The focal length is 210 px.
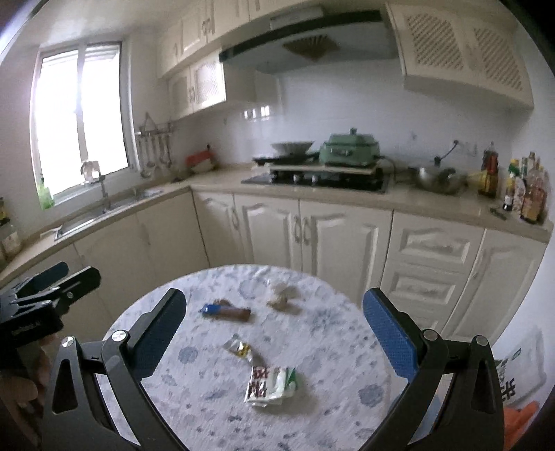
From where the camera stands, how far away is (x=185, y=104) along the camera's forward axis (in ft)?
4.791

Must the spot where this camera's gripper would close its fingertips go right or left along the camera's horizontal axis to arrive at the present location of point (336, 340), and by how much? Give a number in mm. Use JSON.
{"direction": "right", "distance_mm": 111}

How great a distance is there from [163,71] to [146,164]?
846 millimetres

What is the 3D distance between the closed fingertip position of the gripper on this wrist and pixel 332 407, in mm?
244

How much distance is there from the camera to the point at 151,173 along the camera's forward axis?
1.573 metres

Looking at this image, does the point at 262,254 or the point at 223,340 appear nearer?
the point at 223,340

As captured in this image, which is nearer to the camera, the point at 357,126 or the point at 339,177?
the point at 339,177

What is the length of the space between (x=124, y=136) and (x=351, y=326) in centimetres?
199.1

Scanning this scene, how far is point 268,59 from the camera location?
1.009 meters

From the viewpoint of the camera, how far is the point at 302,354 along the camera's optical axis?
12.15 inches

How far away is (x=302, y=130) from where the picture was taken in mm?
1364

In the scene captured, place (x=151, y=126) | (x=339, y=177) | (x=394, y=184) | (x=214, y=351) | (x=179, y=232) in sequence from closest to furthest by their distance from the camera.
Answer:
1. (x=214, y=351)
2. (x=394, y=184)
3. (x=339, y=177)
4. (x=179, y=232)
5. (x=151, y=126)

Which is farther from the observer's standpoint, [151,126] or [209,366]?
[151,126]

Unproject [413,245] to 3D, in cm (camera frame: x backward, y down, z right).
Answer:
(-70.7, 7.3, 55.2)

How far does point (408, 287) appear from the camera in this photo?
775mm

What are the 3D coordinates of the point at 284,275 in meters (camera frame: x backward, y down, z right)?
(-0.512, 0.118, 0.030)

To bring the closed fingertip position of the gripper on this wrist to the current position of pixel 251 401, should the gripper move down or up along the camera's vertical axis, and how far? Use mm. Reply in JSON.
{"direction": "down", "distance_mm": 215}

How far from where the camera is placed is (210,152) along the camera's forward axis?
6.275 feet

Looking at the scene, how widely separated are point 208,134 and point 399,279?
6.327 feet

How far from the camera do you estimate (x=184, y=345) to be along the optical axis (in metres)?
0.335

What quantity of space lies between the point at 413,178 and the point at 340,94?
2.336 ft

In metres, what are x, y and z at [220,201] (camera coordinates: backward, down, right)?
(-1.234, -0.150, -0.309)

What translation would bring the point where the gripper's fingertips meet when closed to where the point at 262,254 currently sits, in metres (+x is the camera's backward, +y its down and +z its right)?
(-1.078, 0.120, -0.057)

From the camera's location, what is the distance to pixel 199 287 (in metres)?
0.499

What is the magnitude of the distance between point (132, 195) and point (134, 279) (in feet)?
2.358

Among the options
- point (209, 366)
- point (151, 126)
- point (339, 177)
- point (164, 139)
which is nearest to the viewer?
point (209, 366)

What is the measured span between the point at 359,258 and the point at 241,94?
4.341ft
